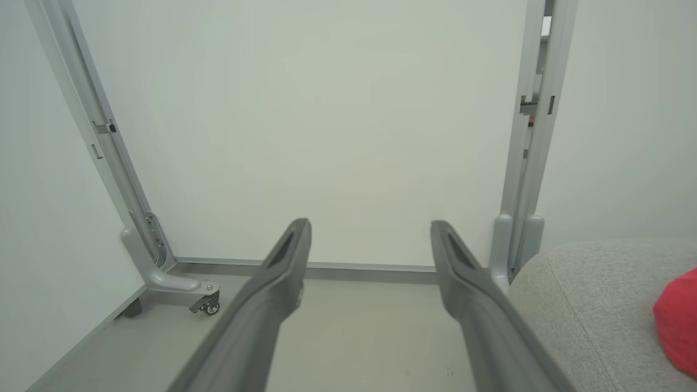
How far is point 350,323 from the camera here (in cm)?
71.0

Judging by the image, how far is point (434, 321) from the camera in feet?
2.261

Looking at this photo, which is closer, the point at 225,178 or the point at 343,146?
the point at 343,146

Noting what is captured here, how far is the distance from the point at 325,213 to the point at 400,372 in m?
0.384

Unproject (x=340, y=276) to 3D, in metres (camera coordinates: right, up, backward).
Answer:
(-0.022, -0.235, -0.866)

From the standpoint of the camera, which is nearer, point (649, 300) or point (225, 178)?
point (649, 300)

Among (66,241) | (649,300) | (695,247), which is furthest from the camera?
(66,241)

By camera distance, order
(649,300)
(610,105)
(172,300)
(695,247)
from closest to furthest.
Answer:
(649,300)
(695,247)
(610,105)
(172,300)

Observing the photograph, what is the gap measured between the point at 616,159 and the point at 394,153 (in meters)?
0.440

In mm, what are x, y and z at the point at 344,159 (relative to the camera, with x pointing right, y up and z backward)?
(-7, 81, -678)

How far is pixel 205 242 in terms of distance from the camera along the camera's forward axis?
0.863 metres

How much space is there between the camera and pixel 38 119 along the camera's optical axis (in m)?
0.559

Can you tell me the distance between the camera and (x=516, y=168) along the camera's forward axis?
614mm

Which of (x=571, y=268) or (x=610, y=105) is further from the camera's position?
(x=610, y=105)

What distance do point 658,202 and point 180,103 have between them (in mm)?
1053

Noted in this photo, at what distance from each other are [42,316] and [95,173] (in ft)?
0.986

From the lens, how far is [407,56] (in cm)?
56.6

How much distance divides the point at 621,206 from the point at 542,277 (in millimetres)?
405

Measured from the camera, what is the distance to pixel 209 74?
651 millimetres

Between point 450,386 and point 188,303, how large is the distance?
0.680 meters

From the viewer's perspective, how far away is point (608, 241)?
37.8 centimetres

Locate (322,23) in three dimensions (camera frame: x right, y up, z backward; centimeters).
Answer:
(-4.8, 32.6, -57.0)

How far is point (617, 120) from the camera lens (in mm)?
530
